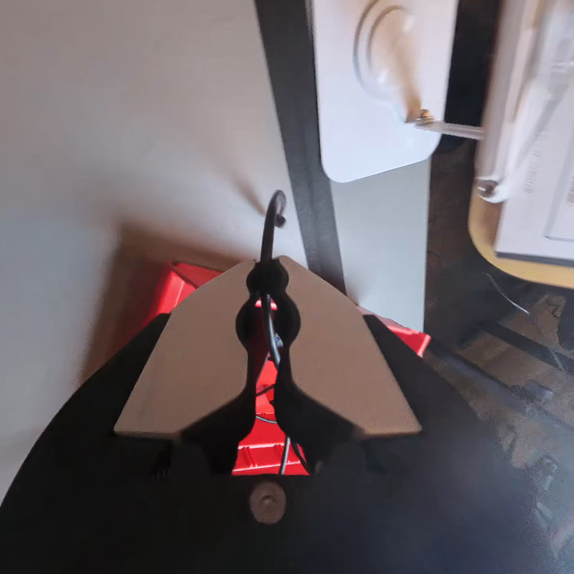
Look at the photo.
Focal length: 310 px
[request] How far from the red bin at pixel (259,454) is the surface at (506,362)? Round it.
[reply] 113 inches
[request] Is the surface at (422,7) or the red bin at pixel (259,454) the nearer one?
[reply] The surface at (422,7)
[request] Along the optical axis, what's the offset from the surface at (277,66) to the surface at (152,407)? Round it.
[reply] -8 inches
